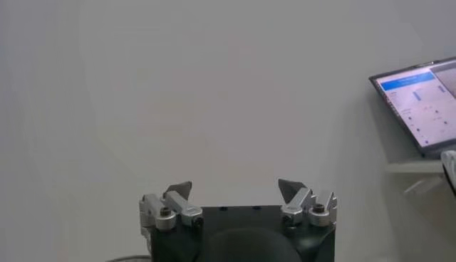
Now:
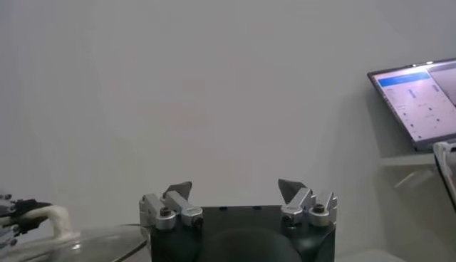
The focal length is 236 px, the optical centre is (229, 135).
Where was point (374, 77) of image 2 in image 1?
[376, 80]
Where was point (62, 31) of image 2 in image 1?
[59, 54]
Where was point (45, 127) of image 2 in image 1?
[48, 150]
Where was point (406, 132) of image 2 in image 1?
[412, 137]
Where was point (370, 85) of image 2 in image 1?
[372, 88]
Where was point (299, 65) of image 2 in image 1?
[299, 72]
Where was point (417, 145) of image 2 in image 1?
[424, 151]
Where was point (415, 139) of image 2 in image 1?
[422, 145]
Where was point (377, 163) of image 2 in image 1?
[384, 168]
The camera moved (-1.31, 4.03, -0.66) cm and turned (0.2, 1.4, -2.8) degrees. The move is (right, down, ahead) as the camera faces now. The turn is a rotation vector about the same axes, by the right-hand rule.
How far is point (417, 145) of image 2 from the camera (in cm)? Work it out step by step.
Match in image 1: (424, 151)
Lens distortion: small
With the camera's turn undone = (424, 151) rotated by (-0.2, -1.4, 2.8) degrees = (414, 161)
Parallax in y = 161 - 145 = 16 px
Pixels from centre = 161 - 135 = 26 px
Depth = (focal length × move down - pixels from centre × move ahead) / parallax = (236 × 4.03 - 26 × (-0.66)) / 16 = (951.08 - (-17.16)) / 16 = 968.24 / 16 = 60.5 cm
